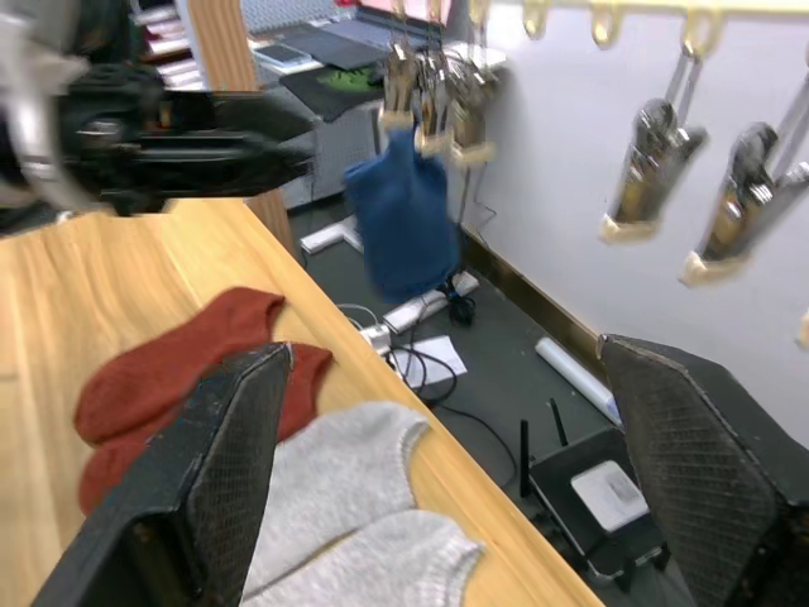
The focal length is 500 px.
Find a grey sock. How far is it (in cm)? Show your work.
Pixel: (341, 473)
Edges: (294, 435), (347, 531)
Size in pixels = √((347 − 294)² + (531 − 435)²) = 110 px
Real size ≈ 7.2 cm
Distance from the camera = focal length × real size ÷ size in pixels = 500 × 7.2 ÷ 110 = 32.7 cm
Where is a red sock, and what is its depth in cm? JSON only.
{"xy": [153, 376], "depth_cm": 37.0}
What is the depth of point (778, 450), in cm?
6.2
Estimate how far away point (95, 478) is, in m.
0.31
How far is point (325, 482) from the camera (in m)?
0.31
